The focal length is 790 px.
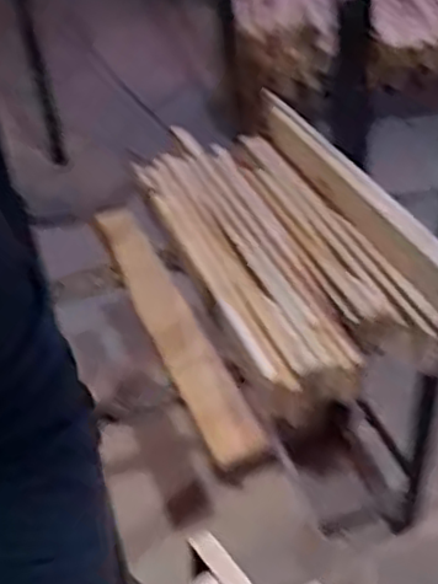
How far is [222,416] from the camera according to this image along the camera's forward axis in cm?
86.0

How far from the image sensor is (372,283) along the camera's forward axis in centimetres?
97.7

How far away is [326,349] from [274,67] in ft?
4.480

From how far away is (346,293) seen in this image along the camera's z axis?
3.137 feet

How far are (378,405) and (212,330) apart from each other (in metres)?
0.447

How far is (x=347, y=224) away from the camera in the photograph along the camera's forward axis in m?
1.048

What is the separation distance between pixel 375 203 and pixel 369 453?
581mm

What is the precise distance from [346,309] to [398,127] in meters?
1.401

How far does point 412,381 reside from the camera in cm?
129.4

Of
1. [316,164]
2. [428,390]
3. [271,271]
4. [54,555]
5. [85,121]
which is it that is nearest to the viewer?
[54,555]

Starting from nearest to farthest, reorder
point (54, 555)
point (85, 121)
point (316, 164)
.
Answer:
point (54, 555)
point (316, 164)
point (85, 121)

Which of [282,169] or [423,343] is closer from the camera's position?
[423,343]

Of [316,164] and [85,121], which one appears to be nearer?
[316,164]

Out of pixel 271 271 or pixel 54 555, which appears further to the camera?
pixel 271 271

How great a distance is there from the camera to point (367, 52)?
222.0 centimetres

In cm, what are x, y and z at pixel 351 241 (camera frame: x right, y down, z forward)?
(16.9, -6.4, 103.2)

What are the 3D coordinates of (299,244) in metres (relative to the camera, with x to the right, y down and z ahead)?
(0.103, -0.061, 1.036)

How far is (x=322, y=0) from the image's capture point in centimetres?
220.7

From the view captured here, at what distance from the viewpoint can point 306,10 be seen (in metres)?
2.163

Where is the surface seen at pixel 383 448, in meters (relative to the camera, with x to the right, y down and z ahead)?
(0.285, 0.272, 1.380)

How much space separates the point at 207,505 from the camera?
1.156m

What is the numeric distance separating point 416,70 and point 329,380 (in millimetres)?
1469

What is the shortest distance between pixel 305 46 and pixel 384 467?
117.3 cm
